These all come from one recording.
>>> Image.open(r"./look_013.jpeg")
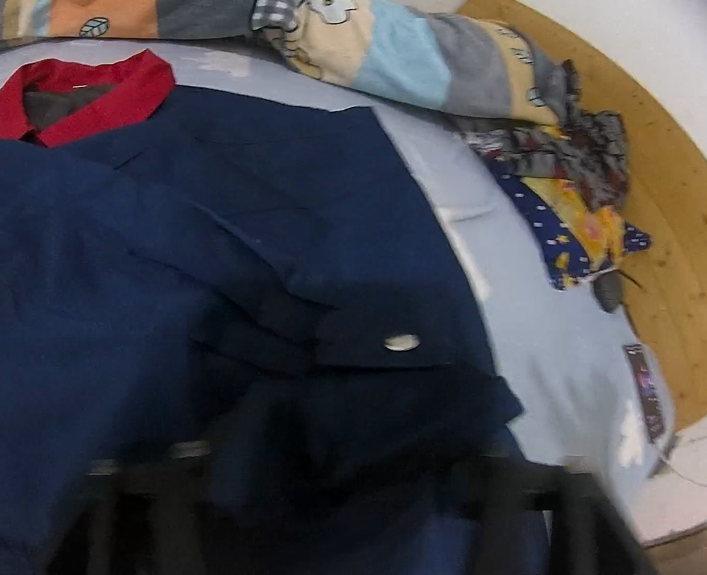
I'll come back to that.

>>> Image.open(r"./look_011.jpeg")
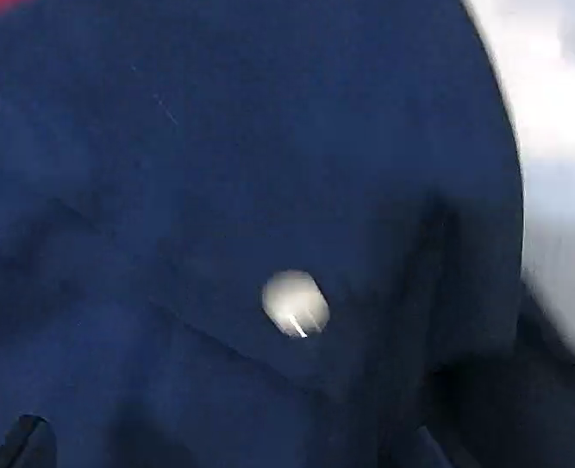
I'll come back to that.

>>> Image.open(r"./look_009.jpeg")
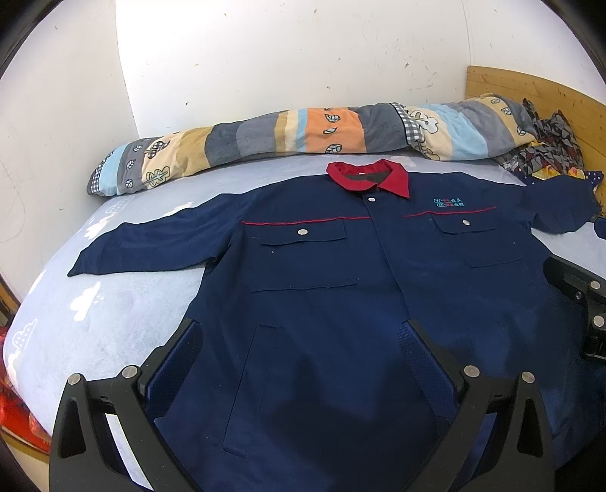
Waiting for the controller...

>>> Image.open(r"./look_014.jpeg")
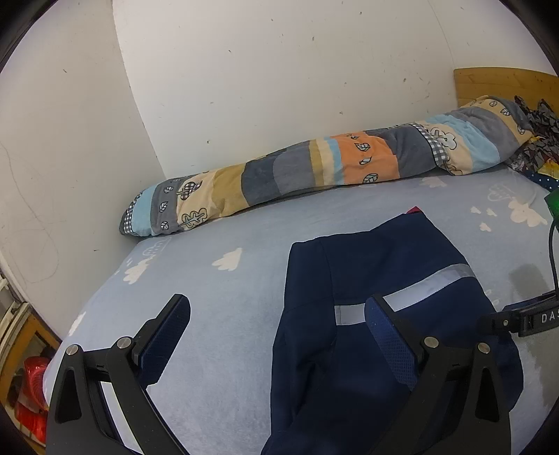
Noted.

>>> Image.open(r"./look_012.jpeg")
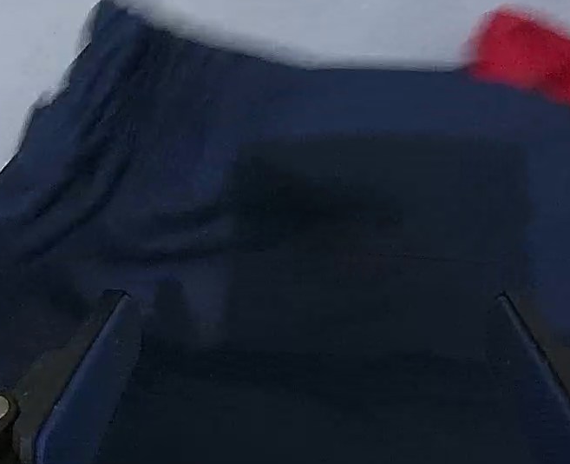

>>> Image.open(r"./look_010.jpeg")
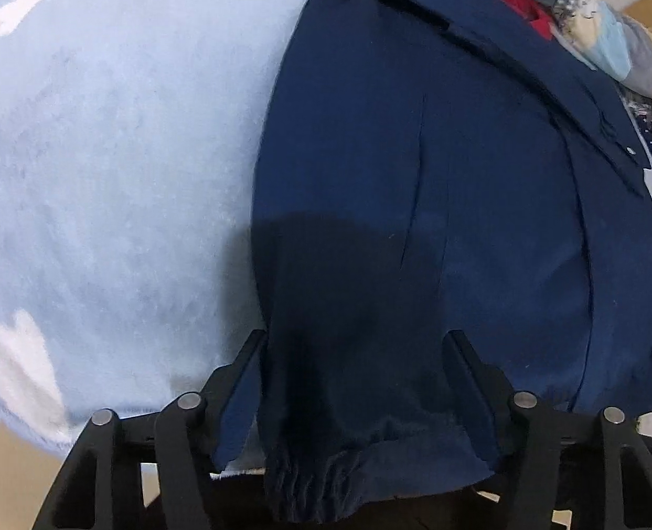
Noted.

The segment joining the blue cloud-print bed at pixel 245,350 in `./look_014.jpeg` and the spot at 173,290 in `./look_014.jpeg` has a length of 27.6 centimeters.
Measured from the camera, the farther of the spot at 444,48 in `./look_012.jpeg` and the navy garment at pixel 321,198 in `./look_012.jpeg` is the spot at 444,48 in `./look_012.jpeg`.
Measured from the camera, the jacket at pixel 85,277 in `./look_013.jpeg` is 8.9 centimeters away.
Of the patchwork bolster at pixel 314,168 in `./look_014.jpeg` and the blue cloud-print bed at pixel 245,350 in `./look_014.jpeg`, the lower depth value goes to the blue cloud-print bed.
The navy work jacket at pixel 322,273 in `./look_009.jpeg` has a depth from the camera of 28.7 centimeters.
